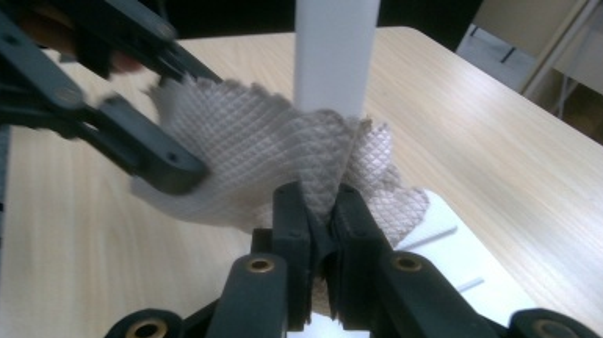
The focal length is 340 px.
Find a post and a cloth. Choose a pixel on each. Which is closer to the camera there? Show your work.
Post: at (334, 53), depth ≈ 14.7 cm
Cloth: at (263, 149), depth ≈ 10.7 cm
Compare the depths: 10.7 < 14.7
Closer to the camera: cloth
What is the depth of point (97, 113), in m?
0.118
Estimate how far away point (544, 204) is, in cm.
31.5
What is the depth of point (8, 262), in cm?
21.7
